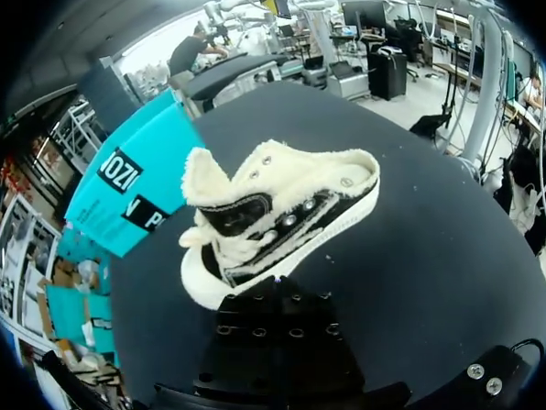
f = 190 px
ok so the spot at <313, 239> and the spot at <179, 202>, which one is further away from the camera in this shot The spot at <179, 202> lies farther out.
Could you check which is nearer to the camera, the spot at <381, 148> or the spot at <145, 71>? The spot at <381, 148> sits closer.
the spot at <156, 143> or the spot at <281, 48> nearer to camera It's the spot at <156, 143>.
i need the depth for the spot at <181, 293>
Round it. Maybe 9 in.
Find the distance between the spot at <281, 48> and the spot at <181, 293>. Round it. Looks like 151 in.
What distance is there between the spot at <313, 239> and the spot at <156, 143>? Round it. Roughly 10 in.
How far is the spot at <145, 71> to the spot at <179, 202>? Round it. The distance is about 215 in.
